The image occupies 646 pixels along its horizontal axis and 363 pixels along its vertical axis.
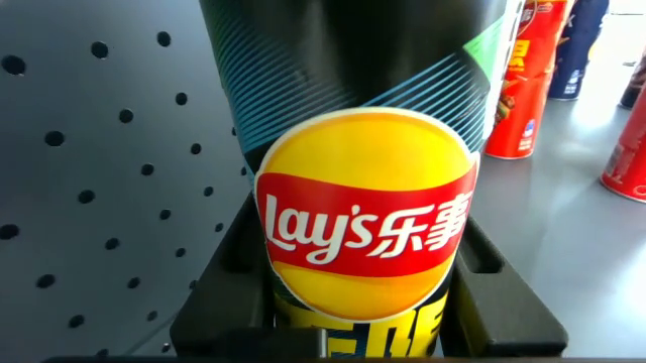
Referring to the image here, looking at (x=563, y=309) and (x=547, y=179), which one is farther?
(x=547, y=179)

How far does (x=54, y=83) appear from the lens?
0.396 ft

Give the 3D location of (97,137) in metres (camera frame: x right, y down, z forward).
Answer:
(-0.094, -0.021, 0.138)

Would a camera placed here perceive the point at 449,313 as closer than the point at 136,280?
Yes

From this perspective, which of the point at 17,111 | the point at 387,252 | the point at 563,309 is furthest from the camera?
the point at 563,309

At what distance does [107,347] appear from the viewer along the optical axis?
0.163 m

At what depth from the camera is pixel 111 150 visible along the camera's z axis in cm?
14.4

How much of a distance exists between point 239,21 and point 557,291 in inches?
11.68

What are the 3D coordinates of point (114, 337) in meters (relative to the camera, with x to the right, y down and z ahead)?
(-0.104, 0.076, 0.164)

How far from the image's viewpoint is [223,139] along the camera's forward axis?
0.187 meters

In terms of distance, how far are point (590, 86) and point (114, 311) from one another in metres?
0.808

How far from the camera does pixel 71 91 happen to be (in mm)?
125

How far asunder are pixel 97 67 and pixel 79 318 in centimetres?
11.1

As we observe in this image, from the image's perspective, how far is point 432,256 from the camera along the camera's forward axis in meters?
0.066

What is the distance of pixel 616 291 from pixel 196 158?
0.311m

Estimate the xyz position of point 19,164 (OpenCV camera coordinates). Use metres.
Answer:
(-0.111, -0.008, 0.120)

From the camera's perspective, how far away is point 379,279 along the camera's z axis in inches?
2.60

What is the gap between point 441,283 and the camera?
0.073 metres

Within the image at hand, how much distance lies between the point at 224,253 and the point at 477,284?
0.061 m

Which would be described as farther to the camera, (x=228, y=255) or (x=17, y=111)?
(x=17, y=111)

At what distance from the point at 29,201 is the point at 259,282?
11.1cm

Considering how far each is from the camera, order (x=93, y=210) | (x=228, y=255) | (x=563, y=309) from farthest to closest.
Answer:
(x=563, y=309) > (x=93, y=210) > (x=228, y=255)

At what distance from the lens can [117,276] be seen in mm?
158
